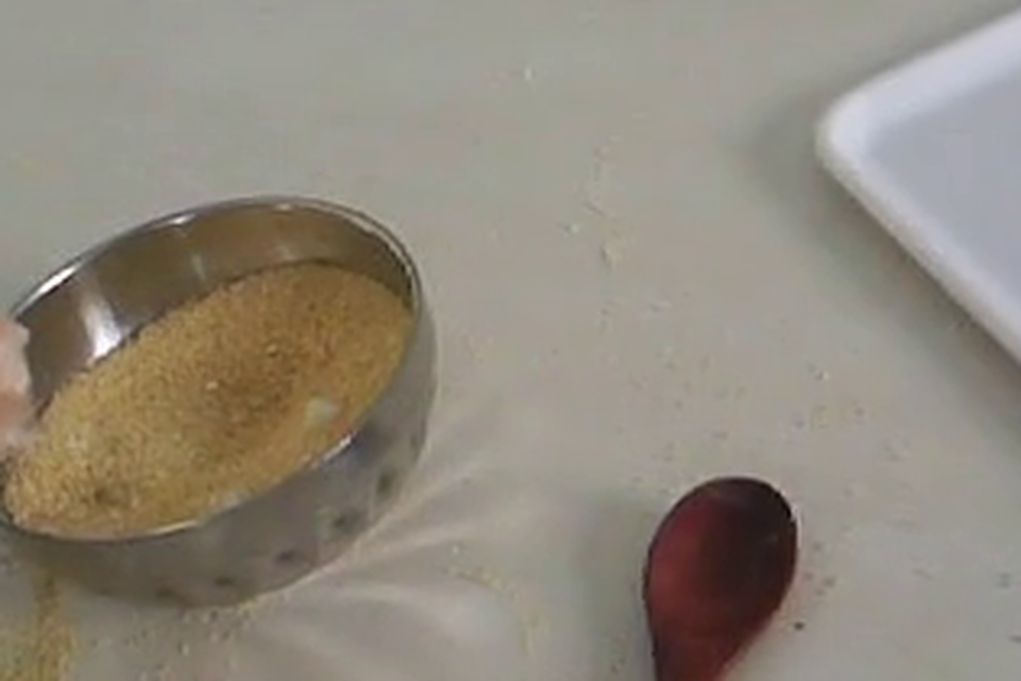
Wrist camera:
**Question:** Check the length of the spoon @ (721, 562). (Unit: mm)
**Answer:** Probably 59 millimetres.

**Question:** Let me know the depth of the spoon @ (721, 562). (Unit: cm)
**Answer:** I'd estimate 42.6 centimetres.

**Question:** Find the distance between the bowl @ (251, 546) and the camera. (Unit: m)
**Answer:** Depth: 0.410 metres.

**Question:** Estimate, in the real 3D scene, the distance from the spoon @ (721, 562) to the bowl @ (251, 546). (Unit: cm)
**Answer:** That's roughly 12.3 centimetres.

